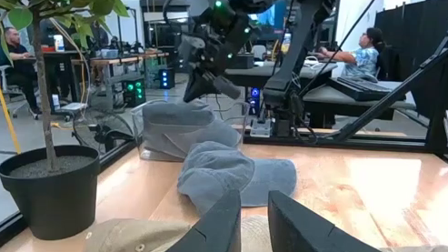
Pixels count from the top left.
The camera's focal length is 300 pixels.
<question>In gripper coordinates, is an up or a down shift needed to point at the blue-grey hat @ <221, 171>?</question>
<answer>Down</answer>
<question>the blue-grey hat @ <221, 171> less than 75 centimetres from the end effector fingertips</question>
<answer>Yes</answer>
